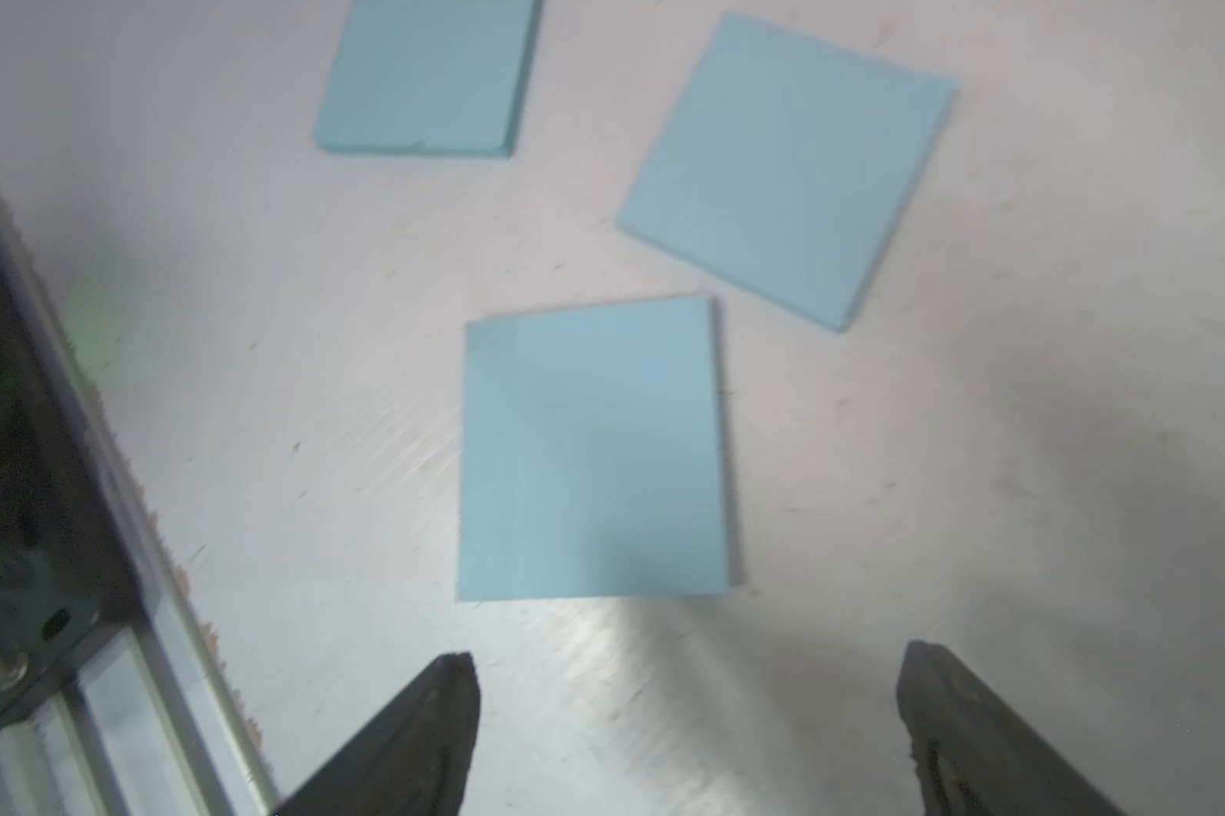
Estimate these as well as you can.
I need the width of the pale blue sticky note at x=594, y=485. Measure in mm.
=> 77 mm
please estimate depth for the pale blue sticky note at x=594, y=485
Measure in mm.
=> 149 mm
